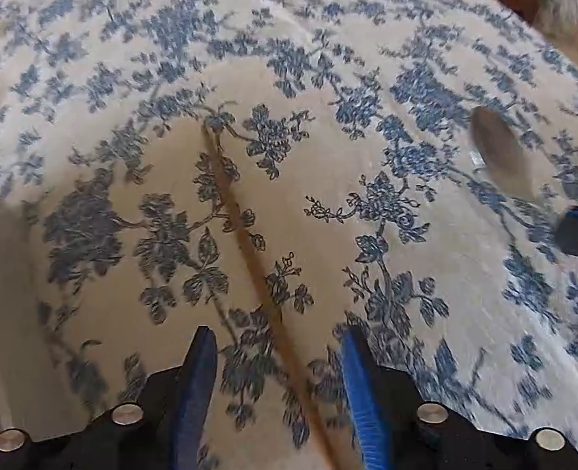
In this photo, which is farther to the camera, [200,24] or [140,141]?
[200,24]

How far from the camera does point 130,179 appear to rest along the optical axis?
0.708ft

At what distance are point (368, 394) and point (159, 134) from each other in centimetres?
19.8

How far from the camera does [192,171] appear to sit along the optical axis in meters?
0.218

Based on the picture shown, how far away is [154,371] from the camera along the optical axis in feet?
0.538

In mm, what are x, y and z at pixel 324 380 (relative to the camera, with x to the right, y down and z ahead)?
(15, 61, 163)

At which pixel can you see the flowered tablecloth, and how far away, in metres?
(163,7), 0.315 metres

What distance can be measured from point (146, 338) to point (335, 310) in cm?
8.7

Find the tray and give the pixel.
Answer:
(5, 250)

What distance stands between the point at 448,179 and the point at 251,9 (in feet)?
0.731

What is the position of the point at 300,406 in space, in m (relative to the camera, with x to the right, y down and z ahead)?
(0.005, 0.072, 0.158)

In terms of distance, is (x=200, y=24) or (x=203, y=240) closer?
(x=203, y=240)

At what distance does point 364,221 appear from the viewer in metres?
0.203

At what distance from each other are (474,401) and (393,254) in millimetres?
82

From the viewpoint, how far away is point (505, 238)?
0.654 feet

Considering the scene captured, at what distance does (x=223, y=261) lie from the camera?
0.627ft

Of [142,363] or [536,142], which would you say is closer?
[142,363]

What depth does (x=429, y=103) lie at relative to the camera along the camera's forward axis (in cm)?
24.9

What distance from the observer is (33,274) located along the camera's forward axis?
184 millimetres
